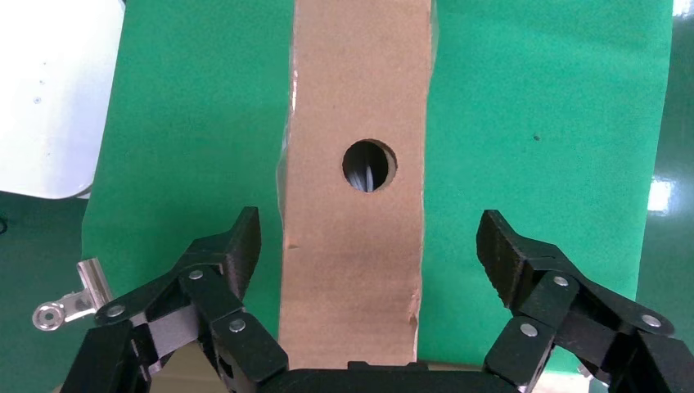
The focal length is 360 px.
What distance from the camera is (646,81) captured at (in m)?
0.405

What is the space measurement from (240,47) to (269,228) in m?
0.202

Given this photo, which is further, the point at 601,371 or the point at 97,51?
the point at 97,51

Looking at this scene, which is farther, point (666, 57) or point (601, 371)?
point (666, 57)

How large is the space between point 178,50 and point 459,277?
39.8cm

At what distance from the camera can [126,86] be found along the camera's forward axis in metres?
0.383

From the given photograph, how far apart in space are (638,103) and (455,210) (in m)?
0.246

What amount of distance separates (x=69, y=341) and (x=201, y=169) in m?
0.245

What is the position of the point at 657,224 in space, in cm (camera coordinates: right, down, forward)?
(35.6, 2.8, 40.8)

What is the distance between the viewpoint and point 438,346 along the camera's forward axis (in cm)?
39.1

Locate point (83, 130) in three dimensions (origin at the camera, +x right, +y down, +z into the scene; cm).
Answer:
(-29.6, -7.8, 39.3)

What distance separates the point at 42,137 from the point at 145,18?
17.4 centimetres

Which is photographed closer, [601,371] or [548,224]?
[601,371]

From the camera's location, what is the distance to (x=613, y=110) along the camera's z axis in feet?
1.324

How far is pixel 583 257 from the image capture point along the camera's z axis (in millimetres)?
397

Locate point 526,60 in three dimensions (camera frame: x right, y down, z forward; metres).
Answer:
(0.201, -0.159, 0.401)

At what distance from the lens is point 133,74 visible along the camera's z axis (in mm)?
384

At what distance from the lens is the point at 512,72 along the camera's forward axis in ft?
1.312

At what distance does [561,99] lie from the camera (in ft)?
1.318

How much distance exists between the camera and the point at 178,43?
1.283 ft

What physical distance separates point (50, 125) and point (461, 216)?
467mm
